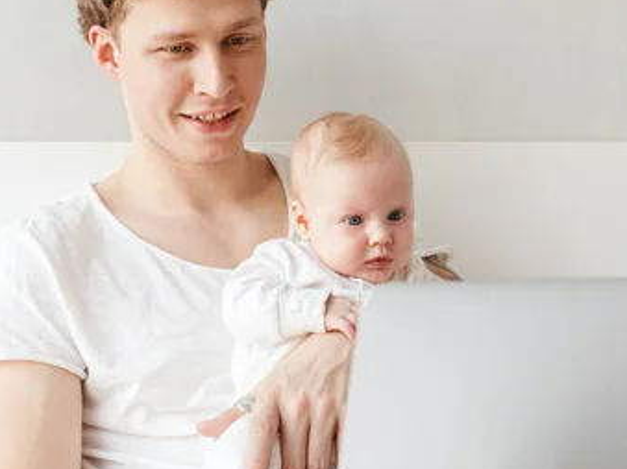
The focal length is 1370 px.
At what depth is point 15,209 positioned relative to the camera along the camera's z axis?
1.98m

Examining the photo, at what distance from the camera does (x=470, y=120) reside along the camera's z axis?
2229 millimetres

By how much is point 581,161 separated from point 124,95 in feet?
2.58

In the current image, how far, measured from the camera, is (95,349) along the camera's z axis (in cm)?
170

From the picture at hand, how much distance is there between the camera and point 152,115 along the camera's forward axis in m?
1.78

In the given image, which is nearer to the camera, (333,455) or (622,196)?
(333,455)

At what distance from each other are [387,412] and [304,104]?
1178mm

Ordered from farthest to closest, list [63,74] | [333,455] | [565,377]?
[63,74] → [333,455] → [565,377]

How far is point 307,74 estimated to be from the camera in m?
2.14

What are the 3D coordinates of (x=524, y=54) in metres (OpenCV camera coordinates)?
(0.34, -0.29, 2.25)

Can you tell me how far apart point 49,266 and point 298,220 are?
0.32 m

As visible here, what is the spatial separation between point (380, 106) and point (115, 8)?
542mm

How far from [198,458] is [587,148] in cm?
89

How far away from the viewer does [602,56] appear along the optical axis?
228 centimetres

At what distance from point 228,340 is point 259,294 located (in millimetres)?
168

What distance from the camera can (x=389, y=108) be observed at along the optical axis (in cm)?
219

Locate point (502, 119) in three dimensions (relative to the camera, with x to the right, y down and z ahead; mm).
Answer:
(305, -187, 2244)

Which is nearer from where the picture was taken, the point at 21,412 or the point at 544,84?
the point at 21,412

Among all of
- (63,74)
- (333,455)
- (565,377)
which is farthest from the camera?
(63,74)

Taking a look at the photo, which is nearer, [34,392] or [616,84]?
[34,392]

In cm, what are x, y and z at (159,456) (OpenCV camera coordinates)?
(-19, 28, 171)

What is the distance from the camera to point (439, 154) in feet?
7.04

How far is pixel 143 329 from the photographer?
5.68ft
